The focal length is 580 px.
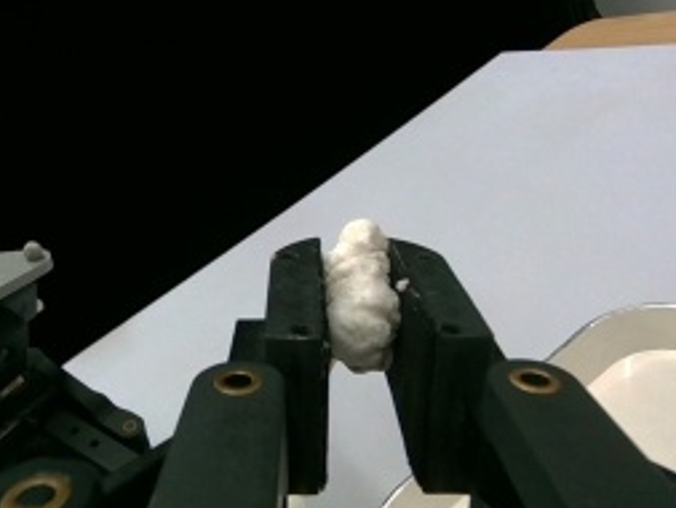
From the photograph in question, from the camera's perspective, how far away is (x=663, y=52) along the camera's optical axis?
1.427 feet

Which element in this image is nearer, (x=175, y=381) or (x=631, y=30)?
(x=175, y=381)

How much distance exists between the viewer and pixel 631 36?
0.507 meters

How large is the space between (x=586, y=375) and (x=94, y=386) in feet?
1.143

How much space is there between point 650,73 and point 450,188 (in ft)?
0.525

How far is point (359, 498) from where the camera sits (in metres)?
0.239

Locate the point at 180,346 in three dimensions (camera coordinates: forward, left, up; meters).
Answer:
(0.419, 0.116, -0.068)

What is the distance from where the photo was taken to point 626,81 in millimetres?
425

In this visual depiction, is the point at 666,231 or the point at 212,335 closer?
the point at 666,231

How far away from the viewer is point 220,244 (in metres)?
1.141

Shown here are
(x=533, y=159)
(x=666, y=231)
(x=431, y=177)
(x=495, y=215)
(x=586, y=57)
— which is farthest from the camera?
(x=586, y=57)

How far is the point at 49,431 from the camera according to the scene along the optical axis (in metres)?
0.192

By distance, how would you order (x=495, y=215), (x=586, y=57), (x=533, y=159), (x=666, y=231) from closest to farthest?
(x=666, y=231) → (x=495, y=215) → (x=533, y=159) → (x=586, y=57)

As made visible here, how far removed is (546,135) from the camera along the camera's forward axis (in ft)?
1.370

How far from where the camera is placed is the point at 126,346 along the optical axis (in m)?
0.461

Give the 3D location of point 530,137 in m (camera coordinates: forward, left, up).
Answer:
(0.424, -0.137, 0.083)

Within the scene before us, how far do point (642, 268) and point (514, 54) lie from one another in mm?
378

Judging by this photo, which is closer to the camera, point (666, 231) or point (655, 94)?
point (666, 231)

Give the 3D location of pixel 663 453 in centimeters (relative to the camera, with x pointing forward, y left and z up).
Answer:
(19.7, -10.7, -6.6)

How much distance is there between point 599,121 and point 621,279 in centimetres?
16.6

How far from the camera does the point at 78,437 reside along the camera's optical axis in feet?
0.639

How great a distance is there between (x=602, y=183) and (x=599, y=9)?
49.14 inches
